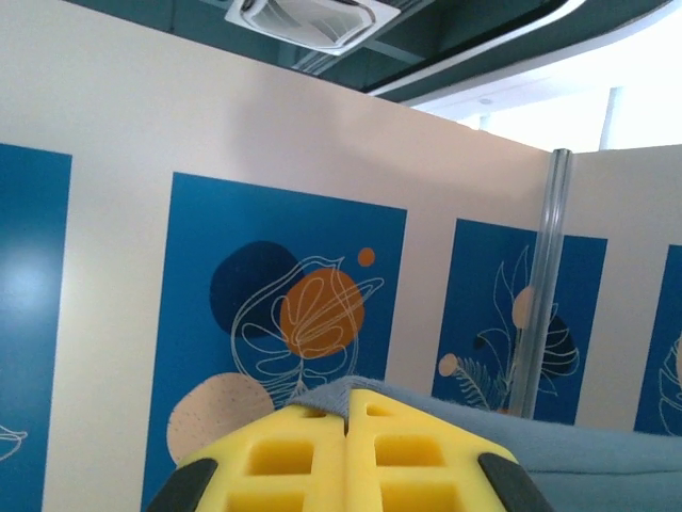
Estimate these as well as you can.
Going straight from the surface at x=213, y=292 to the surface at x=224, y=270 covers 38 mm.
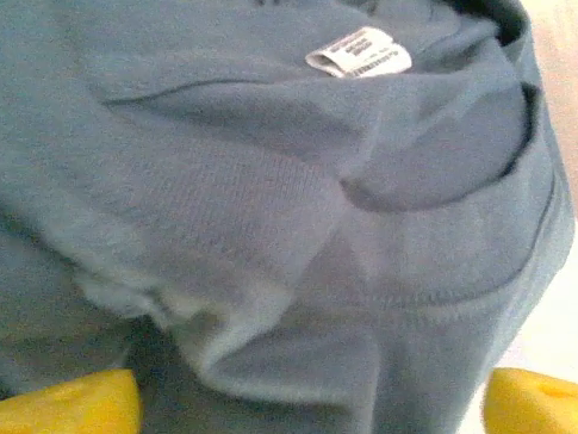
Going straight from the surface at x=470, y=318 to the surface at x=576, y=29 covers 322 mm.
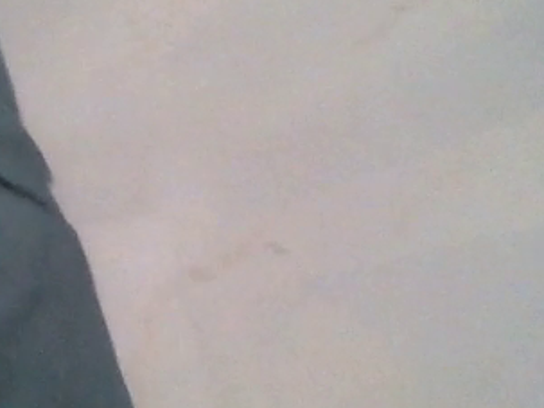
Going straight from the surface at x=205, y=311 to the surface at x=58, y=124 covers 90 mm.
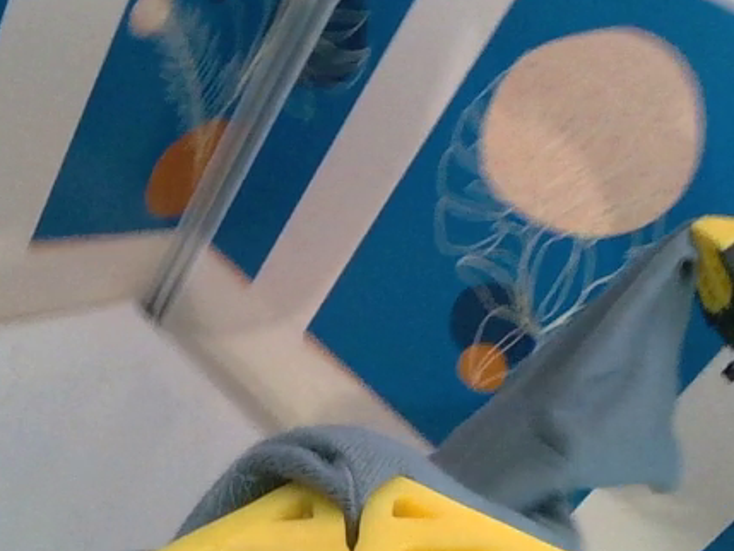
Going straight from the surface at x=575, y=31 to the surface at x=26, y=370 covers 749 mm.
